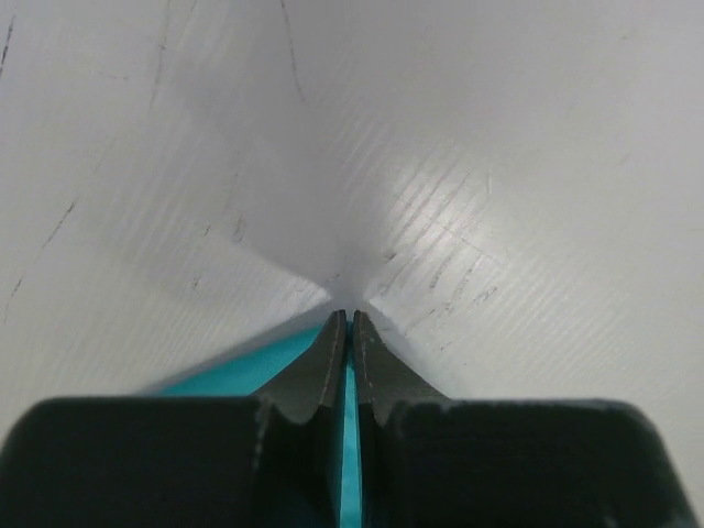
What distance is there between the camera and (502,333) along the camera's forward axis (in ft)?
0.555

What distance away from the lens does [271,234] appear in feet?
0.479

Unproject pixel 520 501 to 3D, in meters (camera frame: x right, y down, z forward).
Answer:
(0.012, 0.015, 0.029)

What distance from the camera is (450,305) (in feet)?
0.532

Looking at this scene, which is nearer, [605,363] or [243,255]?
[243,255]

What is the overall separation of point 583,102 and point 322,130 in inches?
3.09

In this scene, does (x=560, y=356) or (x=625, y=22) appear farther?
(x=560, y=356)

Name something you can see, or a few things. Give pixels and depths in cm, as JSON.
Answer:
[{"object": "teal t-shirt", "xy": [237, 375], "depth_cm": 16.8}]

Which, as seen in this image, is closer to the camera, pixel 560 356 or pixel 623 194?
pixel 623 194

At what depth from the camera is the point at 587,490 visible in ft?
0.096

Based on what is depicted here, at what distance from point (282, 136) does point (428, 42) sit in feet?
0.162

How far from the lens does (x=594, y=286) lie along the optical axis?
6.27 inches

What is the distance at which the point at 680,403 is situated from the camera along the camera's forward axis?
0.621 ft

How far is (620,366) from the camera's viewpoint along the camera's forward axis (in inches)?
7.03

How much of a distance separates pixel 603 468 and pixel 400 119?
115 millimetres

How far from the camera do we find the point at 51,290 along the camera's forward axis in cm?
15.4

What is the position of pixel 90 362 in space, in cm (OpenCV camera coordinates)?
(-10.1, 3.5, 17.0)

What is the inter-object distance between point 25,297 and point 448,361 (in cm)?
15.9
